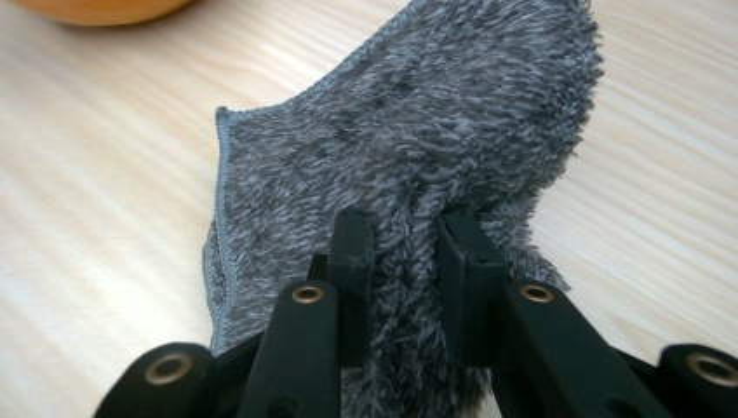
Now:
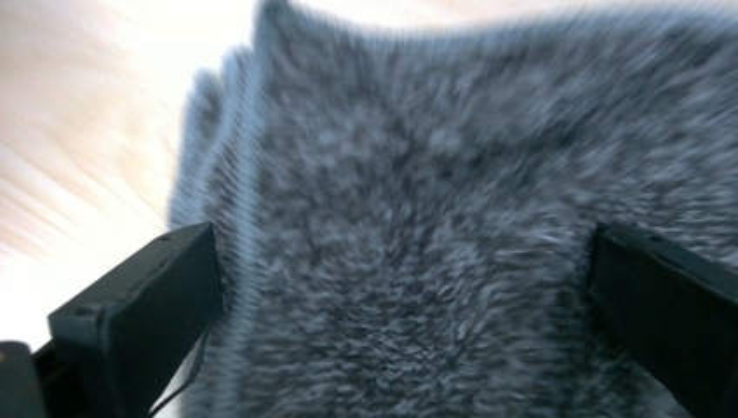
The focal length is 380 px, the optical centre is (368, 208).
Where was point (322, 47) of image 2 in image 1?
moved
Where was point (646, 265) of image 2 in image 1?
on the gripper
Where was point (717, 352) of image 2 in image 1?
on the gripper
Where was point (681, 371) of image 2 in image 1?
on the gripper
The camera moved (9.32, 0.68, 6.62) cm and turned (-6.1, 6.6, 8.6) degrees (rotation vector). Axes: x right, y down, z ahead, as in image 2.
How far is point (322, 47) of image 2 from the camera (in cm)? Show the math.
Same point in image 1: it moved, so can't triangulate
Depth by eye ≈ 9.7 cm
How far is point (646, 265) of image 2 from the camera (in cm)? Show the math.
Same point in image 1: it moves with the camera, so can't triangulate
Depth by eye ≈ 6.8 cm
